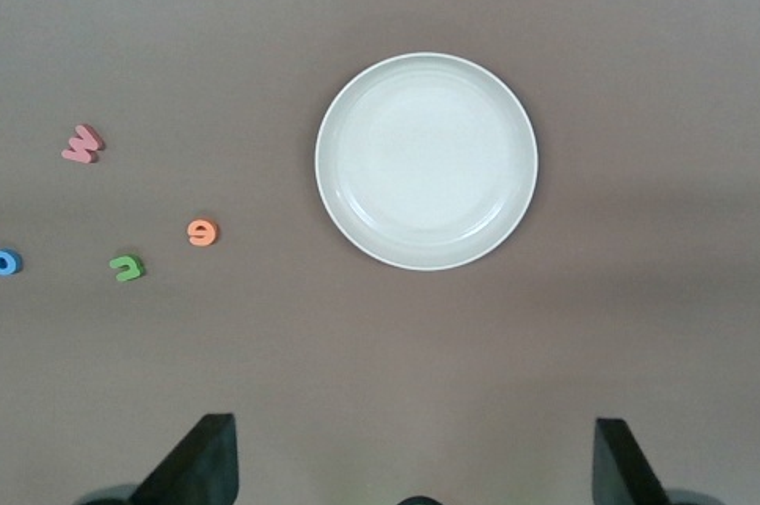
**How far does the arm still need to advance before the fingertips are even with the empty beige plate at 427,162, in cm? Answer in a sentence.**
The axial distance from the jaws to the empty beige plate at 427,162 is 40.9 cm.

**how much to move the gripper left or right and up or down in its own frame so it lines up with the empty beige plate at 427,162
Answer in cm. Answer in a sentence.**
The alignment correction needed for the empty beige plate at 427,162 in the tool frame is 1.6 cm to the left and 5.8 cm up.

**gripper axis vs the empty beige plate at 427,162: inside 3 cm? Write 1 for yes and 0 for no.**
0

